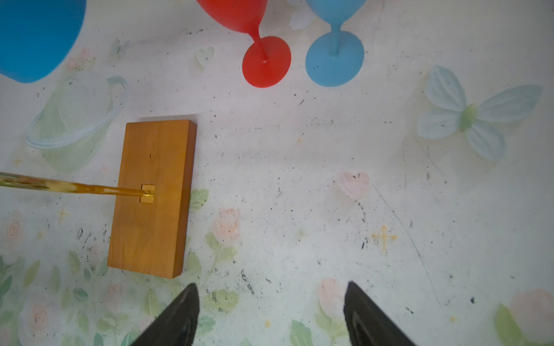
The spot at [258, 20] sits 20 cm from the camera.
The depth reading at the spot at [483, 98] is 21 cm.
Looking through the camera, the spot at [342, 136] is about 25 cm away.
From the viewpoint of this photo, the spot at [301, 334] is 23 cm away.
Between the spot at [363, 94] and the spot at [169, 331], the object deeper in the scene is the spot at [363, 94].
